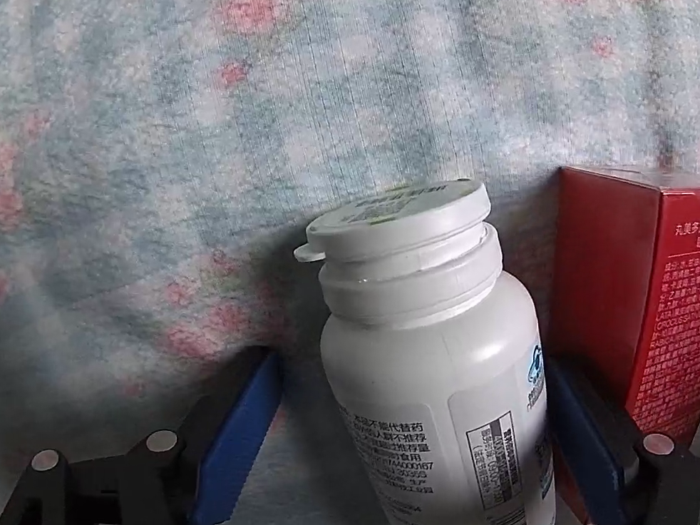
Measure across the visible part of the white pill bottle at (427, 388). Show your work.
Real span ≈ 4.2 cm
Endpoints: (340, 411), (543, 359)
Span in pixels = √((543 − 340)² + (411 − 359)²) = 210 px
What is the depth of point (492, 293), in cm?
8.0
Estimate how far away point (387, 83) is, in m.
0.10
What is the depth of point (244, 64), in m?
0.09
